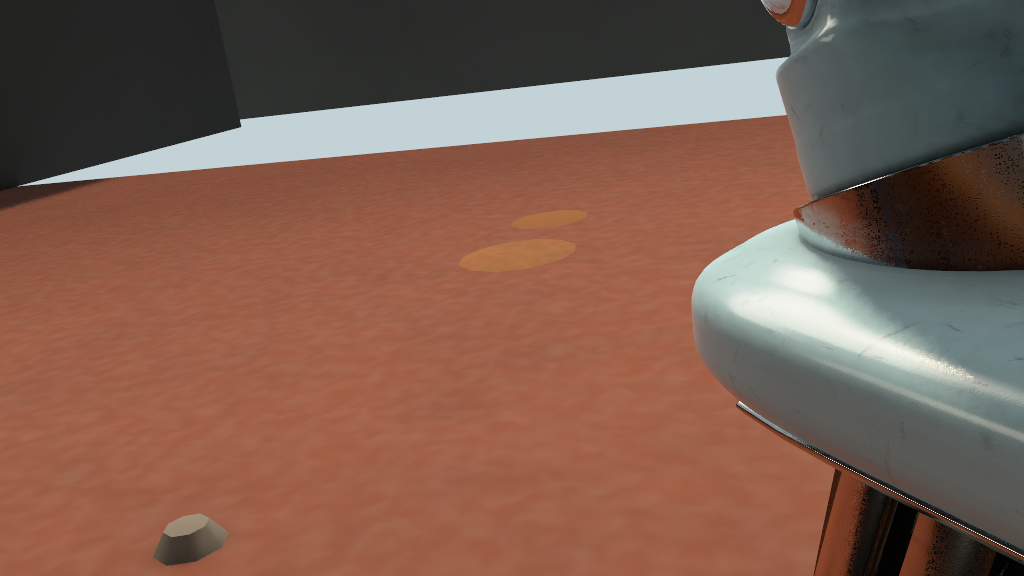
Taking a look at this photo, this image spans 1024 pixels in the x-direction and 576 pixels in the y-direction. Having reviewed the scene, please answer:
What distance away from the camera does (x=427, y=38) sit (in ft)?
28.35

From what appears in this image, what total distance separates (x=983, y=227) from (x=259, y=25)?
9479 mm

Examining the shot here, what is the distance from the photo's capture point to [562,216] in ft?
9.99

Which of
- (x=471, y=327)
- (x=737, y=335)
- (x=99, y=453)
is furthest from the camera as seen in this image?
(x=471, y=327)

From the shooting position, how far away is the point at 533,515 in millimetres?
1292

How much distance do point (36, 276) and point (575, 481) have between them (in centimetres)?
265.4

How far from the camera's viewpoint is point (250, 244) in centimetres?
336.2

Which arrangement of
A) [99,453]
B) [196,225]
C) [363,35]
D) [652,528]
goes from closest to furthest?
[652,528]
[99,453]
[196,225]
[363,35]

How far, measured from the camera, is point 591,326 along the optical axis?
2.01m

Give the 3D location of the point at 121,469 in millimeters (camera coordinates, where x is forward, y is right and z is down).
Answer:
(1633, -661, 307)

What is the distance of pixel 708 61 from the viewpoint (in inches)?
309.89

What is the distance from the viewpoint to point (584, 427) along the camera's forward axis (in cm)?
153.6

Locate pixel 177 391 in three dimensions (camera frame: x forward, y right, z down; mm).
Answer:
(1978, -686, 212)

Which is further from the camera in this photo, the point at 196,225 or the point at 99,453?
the point at 196,225

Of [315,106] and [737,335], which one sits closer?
[737,335]

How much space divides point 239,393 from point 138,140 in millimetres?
6105

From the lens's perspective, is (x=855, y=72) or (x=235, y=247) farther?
(x=235, y=247)

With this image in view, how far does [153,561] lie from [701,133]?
3.52 m

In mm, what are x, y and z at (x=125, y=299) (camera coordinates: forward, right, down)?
(2827, -1133, 34)

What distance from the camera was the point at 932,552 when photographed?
16.35 inches

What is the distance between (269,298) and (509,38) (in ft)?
20.39

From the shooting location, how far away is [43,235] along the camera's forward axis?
4206 mm

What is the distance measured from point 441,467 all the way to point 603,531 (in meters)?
0.33
